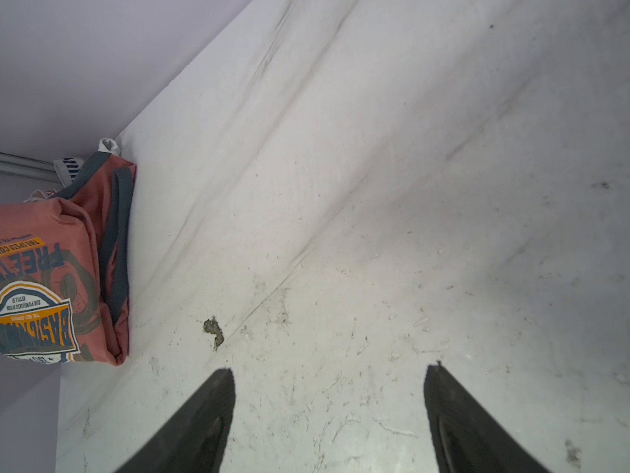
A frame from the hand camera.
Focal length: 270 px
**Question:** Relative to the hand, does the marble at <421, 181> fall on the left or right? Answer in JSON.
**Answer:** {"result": "right"}

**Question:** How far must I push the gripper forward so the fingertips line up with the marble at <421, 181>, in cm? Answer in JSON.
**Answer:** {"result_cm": 7.7}

